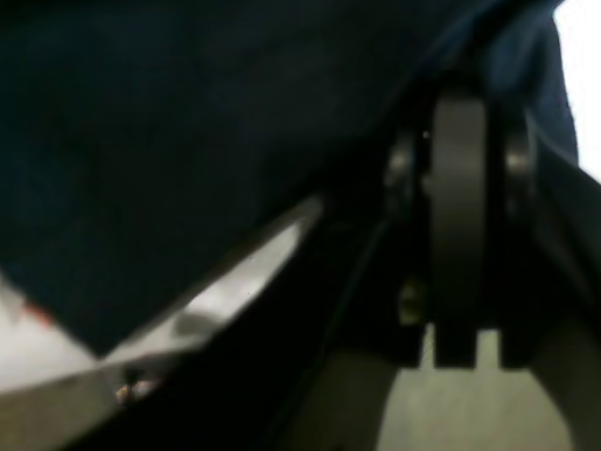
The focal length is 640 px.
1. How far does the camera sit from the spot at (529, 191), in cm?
8.5 cm
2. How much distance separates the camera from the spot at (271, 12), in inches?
4.5 in
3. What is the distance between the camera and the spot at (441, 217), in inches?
3.5 in
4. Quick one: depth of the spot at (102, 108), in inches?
4.7 in
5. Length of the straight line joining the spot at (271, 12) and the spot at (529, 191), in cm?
5.7 cm
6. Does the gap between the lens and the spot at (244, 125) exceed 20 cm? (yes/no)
No
